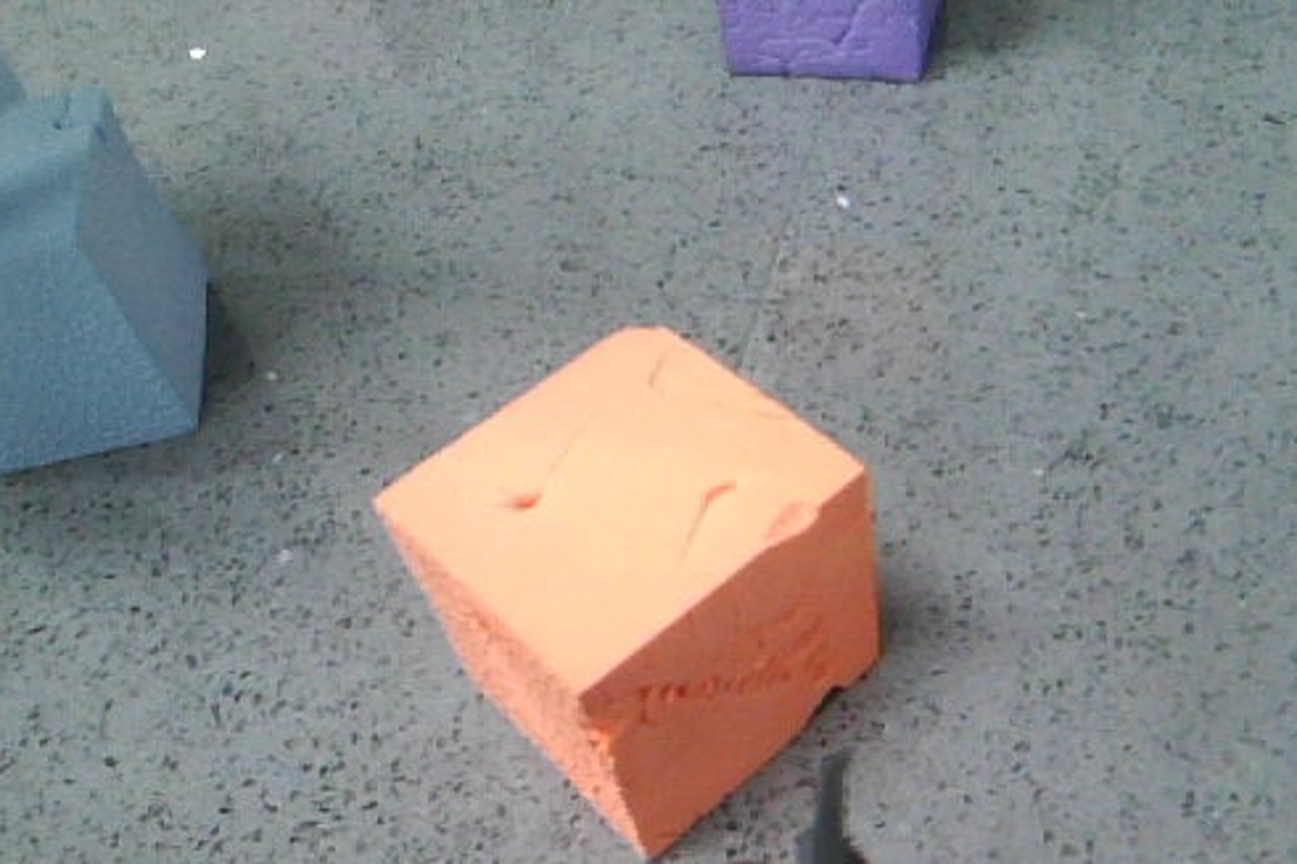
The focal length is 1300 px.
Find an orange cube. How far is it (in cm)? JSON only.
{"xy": [640, 548], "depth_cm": 21.1}
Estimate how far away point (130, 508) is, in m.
0.31
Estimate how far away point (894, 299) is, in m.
0.33
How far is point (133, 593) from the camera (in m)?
0.30
